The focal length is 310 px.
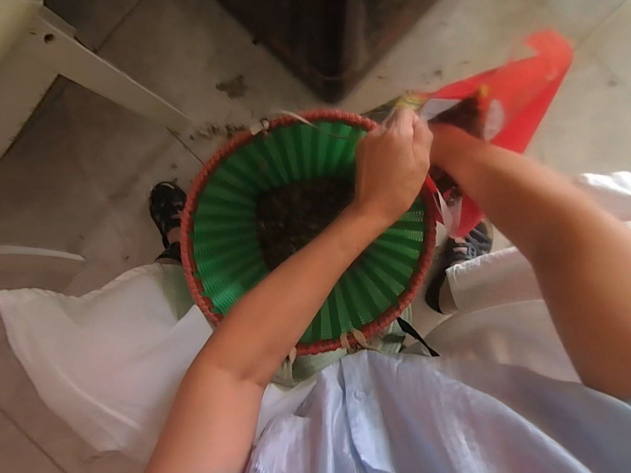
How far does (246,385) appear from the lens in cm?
27.7

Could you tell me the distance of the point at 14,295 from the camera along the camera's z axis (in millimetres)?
314

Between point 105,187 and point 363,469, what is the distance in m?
0.798

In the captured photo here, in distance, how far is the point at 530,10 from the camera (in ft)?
2.344

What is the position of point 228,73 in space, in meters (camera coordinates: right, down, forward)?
(-0.207, -0.385, 0.734)

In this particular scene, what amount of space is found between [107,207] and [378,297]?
2.172ft

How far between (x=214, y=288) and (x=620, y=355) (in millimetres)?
435

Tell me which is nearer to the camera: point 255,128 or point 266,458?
point 266,458

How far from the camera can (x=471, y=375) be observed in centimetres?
34.9

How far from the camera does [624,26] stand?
0.672 m

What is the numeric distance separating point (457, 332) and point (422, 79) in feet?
1.966

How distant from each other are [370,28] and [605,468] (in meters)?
0.733

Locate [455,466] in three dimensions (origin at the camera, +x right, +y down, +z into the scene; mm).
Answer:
(80, 131, 177)

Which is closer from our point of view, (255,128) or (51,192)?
(255,128)

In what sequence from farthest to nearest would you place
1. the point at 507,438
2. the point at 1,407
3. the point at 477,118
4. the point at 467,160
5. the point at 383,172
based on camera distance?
the point at 1,407, the point at 477,118, the point at 467,160, the point at 383,172, the point at 507,438

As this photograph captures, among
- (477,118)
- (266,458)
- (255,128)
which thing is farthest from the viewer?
(477,118)

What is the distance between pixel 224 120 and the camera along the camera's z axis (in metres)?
0.714

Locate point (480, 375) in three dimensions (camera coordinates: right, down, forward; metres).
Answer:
(0.183, 0.154, 0.343)

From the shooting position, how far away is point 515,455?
6.40 inches

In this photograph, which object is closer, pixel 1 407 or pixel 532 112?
pixel 532 112

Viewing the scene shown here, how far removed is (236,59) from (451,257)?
2.276 feet

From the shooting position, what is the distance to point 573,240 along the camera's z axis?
0.729 ft

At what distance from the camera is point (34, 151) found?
748 millimetres
